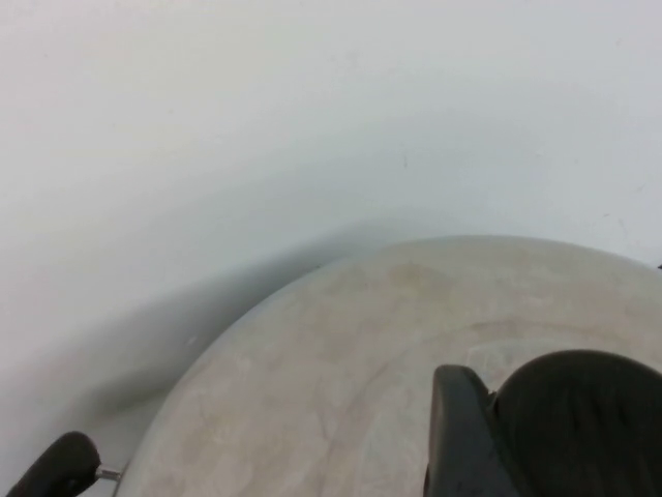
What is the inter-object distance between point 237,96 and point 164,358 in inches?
5.22

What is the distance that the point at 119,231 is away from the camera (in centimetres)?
23.7

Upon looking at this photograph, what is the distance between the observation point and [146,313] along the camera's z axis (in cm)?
26.9

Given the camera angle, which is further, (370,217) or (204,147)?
(370,217)

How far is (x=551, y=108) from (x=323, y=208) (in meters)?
0.12

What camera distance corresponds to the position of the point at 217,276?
0.897 feet

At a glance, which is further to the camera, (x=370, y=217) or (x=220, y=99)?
(x=370, y=217)

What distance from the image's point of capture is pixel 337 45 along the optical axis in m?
0.23

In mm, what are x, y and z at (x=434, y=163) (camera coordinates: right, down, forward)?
(50, -43, 287)

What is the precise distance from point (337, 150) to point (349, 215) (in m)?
0.04

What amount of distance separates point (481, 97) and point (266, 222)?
0.11 metres

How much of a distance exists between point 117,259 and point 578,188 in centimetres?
24.9

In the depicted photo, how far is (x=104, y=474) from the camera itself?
0.778 ft

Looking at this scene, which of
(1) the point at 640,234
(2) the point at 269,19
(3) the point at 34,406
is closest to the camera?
(2) the point at 269,19

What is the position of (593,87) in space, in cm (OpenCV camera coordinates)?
(12.8, -8.2, 30.3)

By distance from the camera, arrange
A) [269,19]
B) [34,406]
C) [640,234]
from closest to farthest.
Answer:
[269,19] → [34,406] → [640,234]

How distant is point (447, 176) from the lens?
29.6cm

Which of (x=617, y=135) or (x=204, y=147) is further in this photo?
(x=617, y=135)

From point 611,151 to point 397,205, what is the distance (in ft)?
0.44

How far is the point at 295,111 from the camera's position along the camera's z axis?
0.778 ft

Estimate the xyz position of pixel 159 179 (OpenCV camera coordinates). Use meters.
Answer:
(-0.061, -0.028, 0.230)

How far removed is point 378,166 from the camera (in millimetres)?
273

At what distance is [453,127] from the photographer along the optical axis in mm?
278
